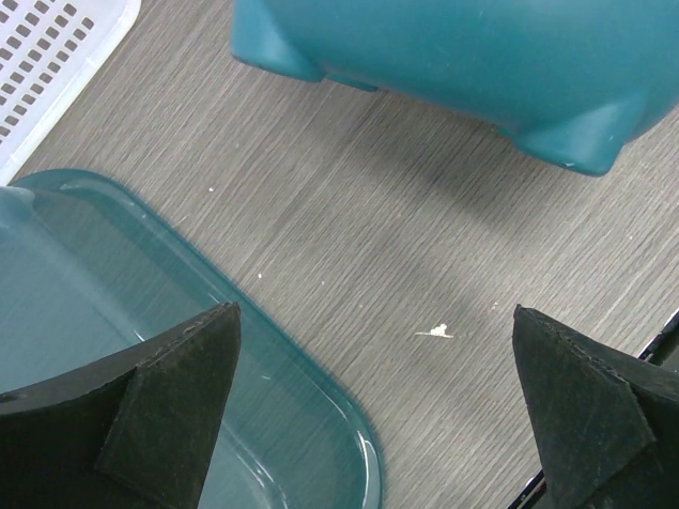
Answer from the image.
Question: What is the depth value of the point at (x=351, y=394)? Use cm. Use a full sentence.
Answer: The point at (x=351, y=394) lies at roughly 30.0 centimetres from the camera.

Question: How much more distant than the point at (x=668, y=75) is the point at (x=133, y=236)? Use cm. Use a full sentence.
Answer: Taking the point at (x=668, y=75) as the reference, the point at (x=133, y=236) is farther away by 21.5 centimetres.

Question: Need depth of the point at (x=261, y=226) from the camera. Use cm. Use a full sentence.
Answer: The point at (x=261, y=226) is at a depth of 32.7 centimetres.

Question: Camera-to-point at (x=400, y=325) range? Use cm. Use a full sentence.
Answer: Measured from the camera, the point at (x=400, y=325) is 29.5 centimetres away.

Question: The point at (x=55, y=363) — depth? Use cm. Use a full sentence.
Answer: The camera is separated from the point at (x=55, y=363) by 36.1 centimetres.

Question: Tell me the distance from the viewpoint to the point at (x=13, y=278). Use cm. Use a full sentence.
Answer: From where the picture was taken, the point at (x=13, y=278) is about 37.6 centimetres away.

